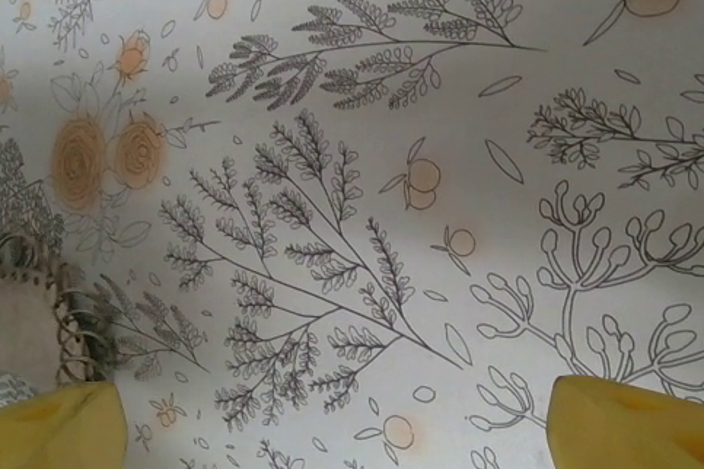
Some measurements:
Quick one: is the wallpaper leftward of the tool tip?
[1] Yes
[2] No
2
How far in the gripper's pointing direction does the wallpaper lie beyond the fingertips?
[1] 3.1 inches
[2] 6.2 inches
1
